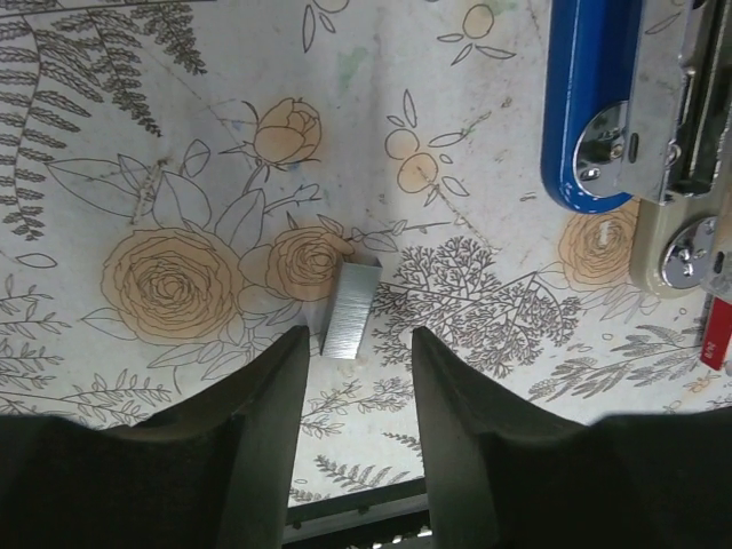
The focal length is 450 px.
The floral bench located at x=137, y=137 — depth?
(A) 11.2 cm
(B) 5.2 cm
(A) 11.2 cm
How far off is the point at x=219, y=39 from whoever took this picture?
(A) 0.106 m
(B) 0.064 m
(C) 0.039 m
(A) 0.106 m
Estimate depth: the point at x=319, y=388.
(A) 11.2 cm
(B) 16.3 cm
(B) 16.3 cm
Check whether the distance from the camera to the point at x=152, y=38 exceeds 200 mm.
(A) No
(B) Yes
(A) No
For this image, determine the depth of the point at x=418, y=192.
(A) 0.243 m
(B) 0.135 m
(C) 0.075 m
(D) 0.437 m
(B) 0.135 m
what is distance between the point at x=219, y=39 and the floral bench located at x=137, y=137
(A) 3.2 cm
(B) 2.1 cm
(A) 3.2 cm
